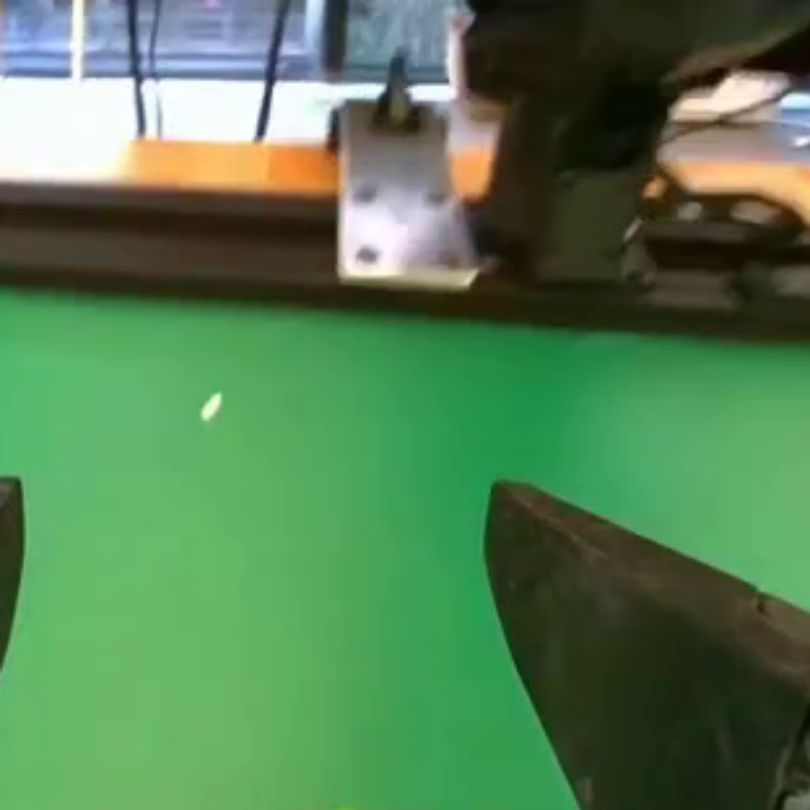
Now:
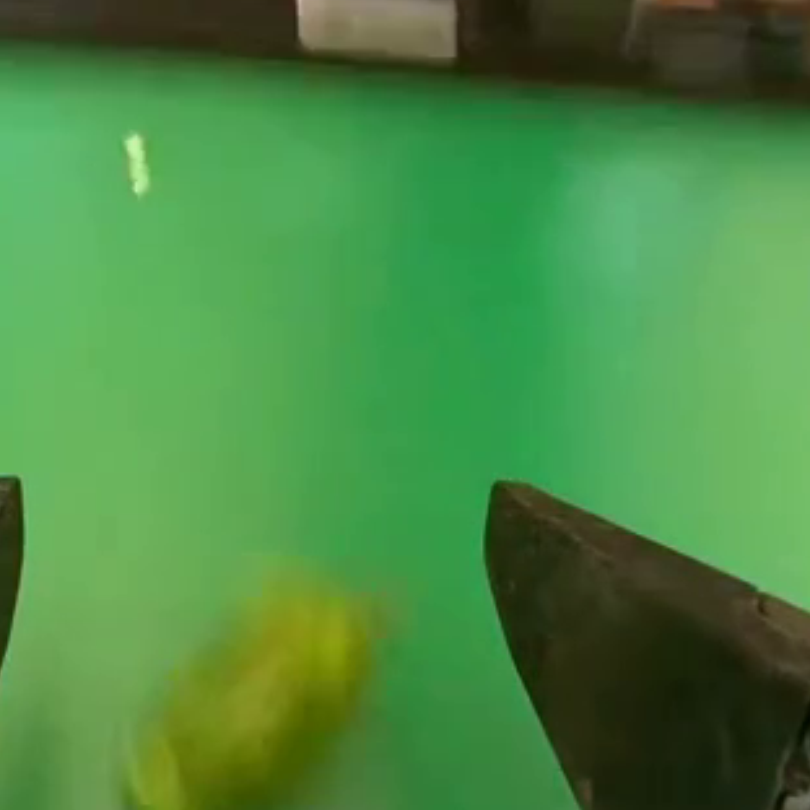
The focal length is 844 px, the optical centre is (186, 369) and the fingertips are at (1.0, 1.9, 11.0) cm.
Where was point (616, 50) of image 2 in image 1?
[616, 280]
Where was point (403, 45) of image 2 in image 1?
[426, 273]
